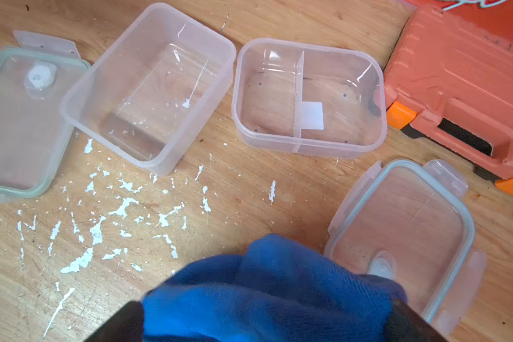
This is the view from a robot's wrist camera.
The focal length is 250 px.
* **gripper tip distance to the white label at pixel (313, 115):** 0.33 m
